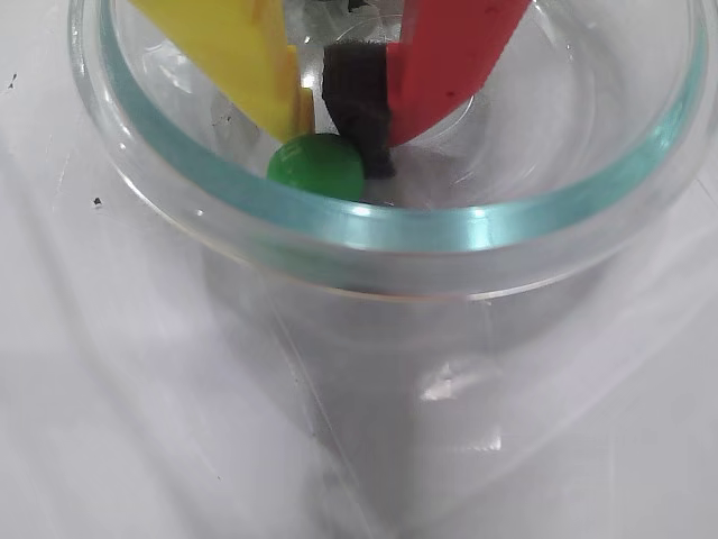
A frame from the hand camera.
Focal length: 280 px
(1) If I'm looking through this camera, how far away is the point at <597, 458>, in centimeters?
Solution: Looks like 10.7cm.
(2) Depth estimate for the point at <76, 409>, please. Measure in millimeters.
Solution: Approximately 110mm.
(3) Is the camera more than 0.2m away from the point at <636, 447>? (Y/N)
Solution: N
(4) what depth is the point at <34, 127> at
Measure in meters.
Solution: It's about 0.120m away.
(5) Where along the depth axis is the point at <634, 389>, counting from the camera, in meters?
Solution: It's about 0.110m away.
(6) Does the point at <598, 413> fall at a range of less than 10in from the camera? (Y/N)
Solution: Y
